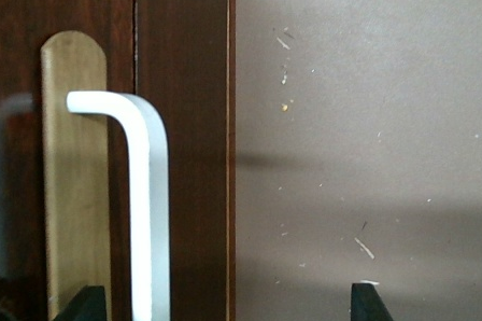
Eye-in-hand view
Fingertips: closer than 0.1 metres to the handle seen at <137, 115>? yes
